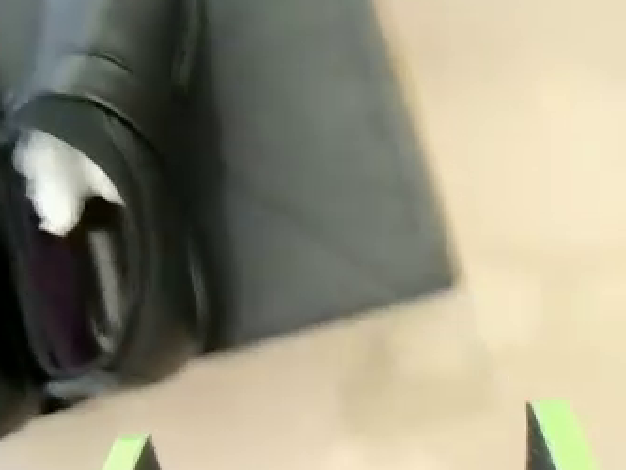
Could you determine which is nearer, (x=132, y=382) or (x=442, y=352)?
(x=132, y=382)

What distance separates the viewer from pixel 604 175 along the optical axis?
352 mm

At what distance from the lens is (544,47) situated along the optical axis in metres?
0.373

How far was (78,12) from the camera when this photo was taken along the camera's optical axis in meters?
0.284

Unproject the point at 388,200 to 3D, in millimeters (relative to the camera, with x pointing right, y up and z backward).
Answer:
(35, 16, -316)

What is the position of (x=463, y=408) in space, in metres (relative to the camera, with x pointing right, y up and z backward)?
(0.082, -0.095, -0.357)

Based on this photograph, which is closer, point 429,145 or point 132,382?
point 132,382

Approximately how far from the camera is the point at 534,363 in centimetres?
34.9

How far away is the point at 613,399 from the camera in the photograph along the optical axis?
0.332 metres

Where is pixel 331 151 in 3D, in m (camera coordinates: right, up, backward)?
(0.009, 0.040, -0.321)

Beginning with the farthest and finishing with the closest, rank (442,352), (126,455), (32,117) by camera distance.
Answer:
1. (442,352)
2. (32,117)
3. (126,455)

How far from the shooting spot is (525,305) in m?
0.355

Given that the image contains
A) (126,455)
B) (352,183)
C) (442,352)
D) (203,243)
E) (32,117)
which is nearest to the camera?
(126,455)

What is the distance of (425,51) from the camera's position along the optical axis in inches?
15.61

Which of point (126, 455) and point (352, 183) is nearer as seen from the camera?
point (126, 455)

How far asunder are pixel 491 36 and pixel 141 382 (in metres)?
0.274

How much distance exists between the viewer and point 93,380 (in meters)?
0.270

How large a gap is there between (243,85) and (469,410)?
208mm

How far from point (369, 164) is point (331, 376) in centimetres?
13.3

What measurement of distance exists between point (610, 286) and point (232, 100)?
0.725 ft

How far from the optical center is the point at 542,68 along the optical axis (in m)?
0.372

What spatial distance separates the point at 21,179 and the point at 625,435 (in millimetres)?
325

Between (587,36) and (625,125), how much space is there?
0.191 feet
